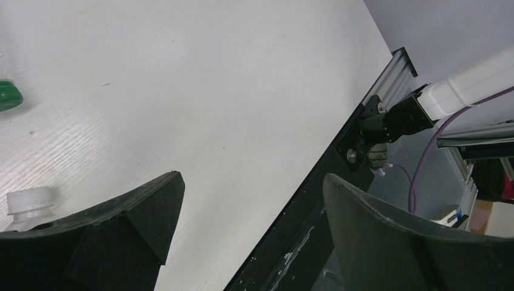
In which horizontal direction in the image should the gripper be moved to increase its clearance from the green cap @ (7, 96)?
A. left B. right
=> B. right
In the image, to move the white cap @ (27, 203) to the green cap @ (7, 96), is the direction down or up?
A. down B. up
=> B. up
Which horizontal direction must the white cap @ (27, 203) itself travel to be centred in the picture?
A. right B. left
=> A. right
